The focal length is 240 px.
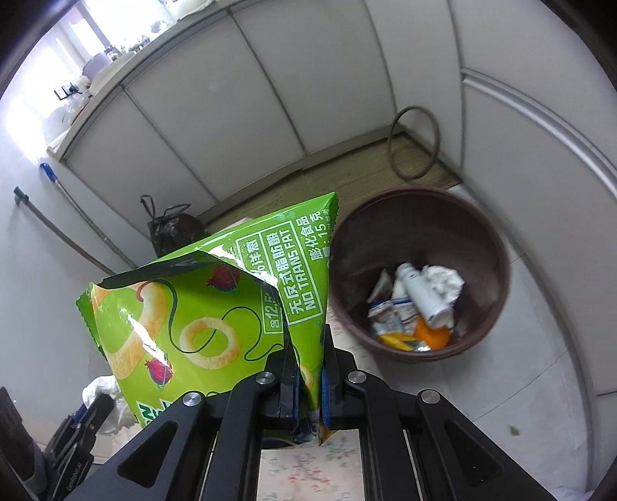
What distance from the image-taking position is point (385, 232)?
401 millimetres

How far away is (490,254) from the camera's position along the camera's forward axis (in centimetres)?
27.0

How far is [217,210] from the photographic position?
935 millimetres

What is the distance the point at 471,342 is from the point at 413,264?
0.293 meters

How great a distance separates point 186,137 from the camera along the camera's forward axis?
25.12 inches

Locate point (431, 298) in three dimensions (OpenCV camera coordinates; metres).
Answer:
(0.219, 0.050, 0.388)

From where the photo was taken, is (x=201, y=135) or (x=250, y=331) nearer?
(x=250, y=331)

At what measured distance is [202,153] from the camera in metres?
0.712

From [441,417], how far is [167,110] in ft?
2.933

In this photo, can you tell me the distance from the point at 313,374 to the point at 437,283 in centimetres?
41.1

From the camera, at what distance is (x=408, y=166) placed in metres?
0.751

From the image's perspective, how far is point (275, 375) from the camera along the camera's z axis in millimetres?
80

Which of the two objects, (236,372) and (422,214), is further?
(422,214)

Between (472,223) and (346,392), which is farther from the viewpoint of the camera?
(472,223)

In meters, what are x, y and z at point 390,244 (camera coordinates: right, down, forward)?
(0.151, -0.050, 0.430)

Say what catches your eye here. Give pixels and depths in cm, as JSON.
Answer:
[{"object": "brown bin", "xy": [498, 247], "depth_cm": 24.5}, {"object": "green snack bag", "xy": [201, 320], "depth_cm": 11.4}]

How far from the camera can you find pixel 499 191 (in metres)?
0.426

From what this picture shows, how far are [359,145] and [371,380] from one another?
38.04 inches
